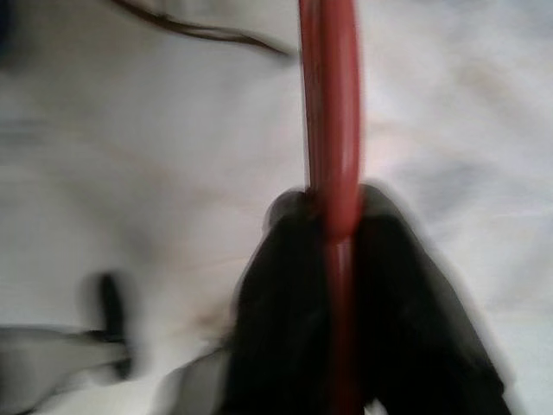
the surface at (341, 63) depth ... 0.066 metres.
depth of the surface at (22, 105) ... 0.734 metres.
distance camera to the surface at (15, 110) ... 0.733 metres.
